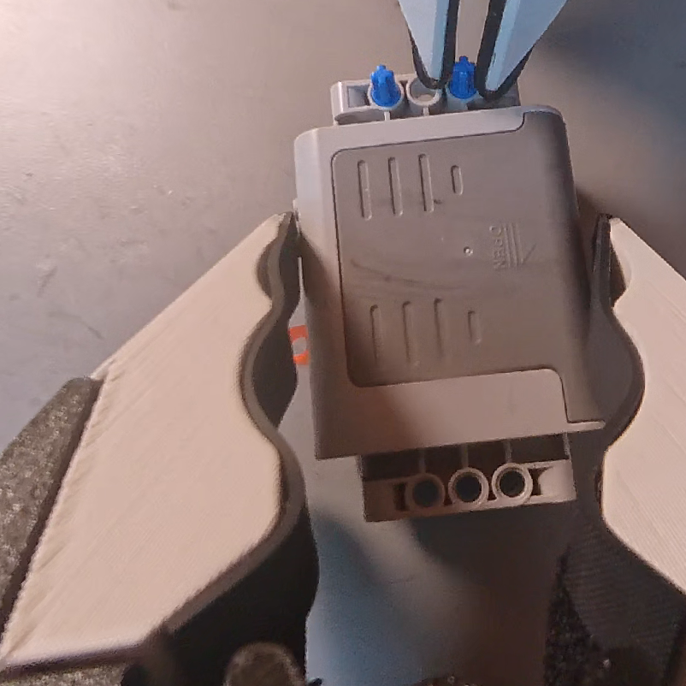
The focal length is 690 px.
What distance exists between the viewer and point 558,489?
4.83 inches

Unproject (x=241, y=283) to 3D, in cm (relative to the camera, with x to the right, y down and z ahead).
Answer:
(-1.5, -1.0, 11.4)

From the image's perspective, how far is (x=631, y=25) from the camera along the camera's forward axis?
16.1cm

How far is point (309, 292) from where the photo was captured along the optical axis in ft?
0.435

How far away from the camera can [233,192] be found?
6.79 inches

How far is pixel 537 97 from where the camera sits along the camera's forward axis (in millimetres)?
162

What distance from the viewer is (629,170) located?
0.156m

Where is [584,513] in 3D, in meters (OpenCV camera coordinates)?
(0.053, 0.036, 0.145)

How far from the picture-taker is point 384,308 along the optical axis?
0.128 metres

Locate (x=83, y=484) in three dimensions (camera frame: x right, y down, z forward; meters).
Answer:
(-0.027, 0.015, 0.084)

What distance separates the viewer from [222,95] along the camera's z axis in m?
0.177

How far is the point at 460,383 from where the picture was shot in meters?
0.123
